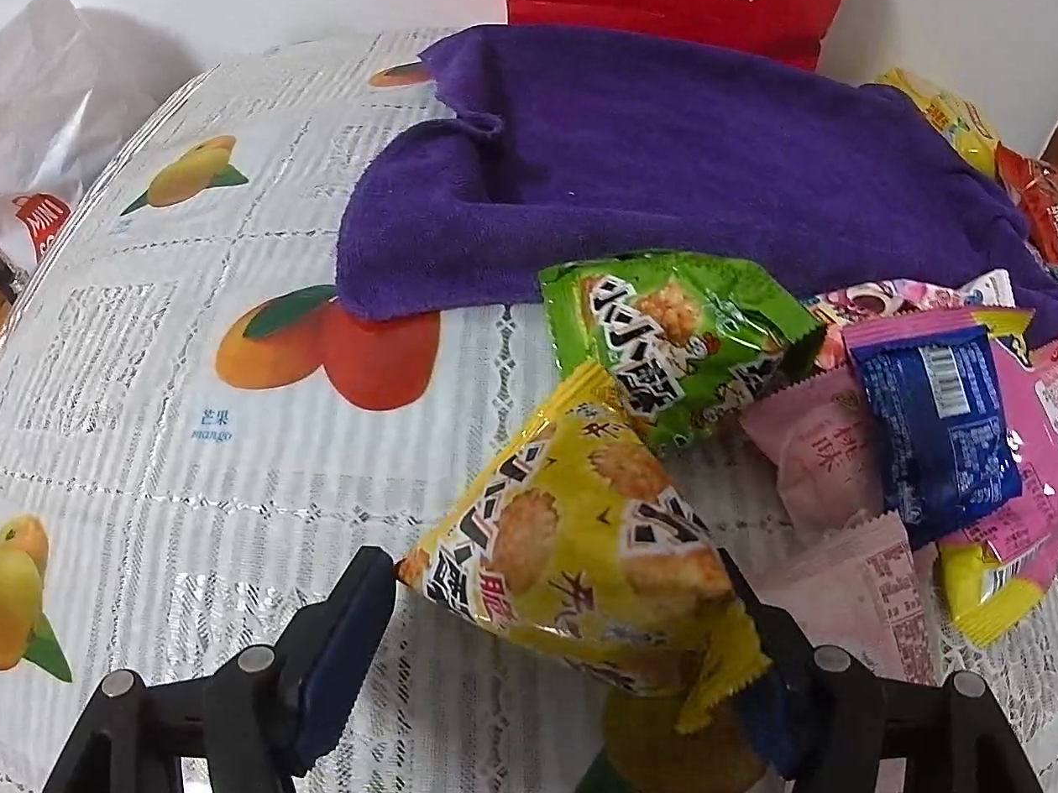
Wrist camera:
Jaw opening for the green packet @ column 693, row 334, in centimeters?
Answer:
5.2 cm
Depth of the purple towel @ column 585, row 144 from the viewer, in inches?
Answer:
9.0 in
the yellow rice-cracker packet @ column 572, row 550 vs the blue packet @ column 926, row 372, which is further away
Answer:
the blue packet
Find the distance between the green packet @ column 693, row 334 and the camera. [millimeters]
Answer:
126 mm
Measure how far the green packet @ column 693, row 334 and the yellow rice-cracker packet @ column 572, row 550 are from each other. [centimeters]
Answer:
6.9 cm
